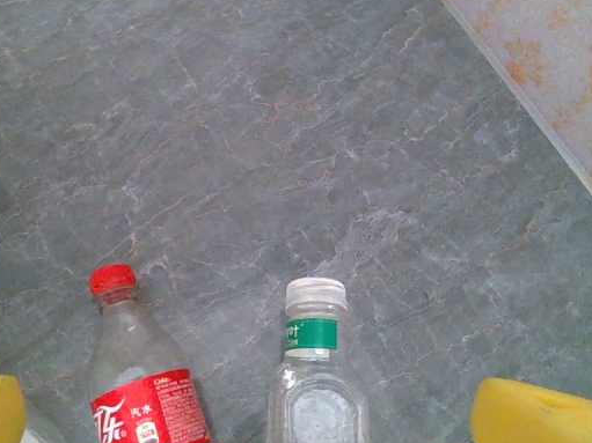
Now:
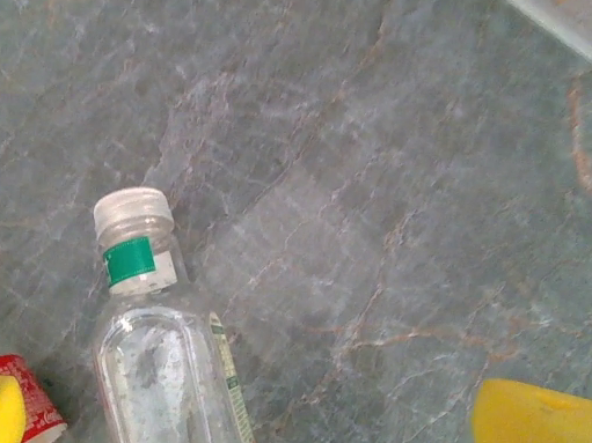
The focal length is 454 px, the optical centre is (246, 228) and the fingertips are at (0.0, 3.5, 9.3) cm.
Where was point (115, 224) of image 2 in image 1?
[307, 303]
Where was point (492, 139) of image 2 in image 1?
out of view
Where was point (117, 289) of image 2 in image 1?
[292, 353]
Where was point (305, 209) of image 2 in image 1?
[438, 341]
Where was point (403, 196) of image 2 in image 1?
[518, 360]
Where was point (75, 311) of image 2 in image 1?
[231, 352]
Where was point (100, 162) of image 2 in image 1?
[284, 241]
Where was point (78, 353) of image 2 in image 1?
[223, 386]
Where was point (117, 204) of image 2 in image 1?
[312, 287]
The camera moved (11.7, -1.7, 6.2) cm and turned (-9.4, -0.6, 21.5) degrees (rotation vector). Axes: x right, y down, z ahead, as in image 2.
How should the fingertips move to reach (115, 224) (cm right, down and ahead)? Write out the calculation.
Match in image 1: (307, 303)
Lens distortion: small
Corrected for the turn = (307, 303) rotated by (9.4, 0.6, -21.5) degrees = (320, 201)
Shift in x = 320 - 115 = 205 px
Pixels from centre = 320 - 246 = 74 px
Depth = (focal length · move right - pixels from centre · move ahead) / shift = (454 · 11.7 - 74 · 6.2) / 205 = (5311.8 - 458.8) / 205 = 4853 / 205 = 23.7 cm
Right of the camera = (x - centre x) · depth / focal length = (115 - 246) · 23.7 / 454 = -6.8 cm
Down from the camera = (y - centre y) · depth / focal length = (224 - 228) · 23.7 / 454 = -0.2 cm
From the fingertips = (right, down, depth) - fingertips = (-6.8, -0.2, 23.7) - (0.0, 3.5, 9.3) = (-6.8, -3.7, 14.4) cm
Between the fingers? no
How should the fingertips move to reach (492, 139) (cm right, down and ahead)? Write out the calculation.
Match in image 1: out of view, so can't triangulate
Depth by eye ≈ 25.7 cm
Right of the camera ≈ 14.1 cm
Down from the camera ≈ -5.1 cm
From the fingertips = (right, down, depth) - fingertips = (14.1, -5.1, 25.7) - (0.0, 3.5, 9.3) = (14.1, -8.6, 16.4) cm
Between the fingers? no
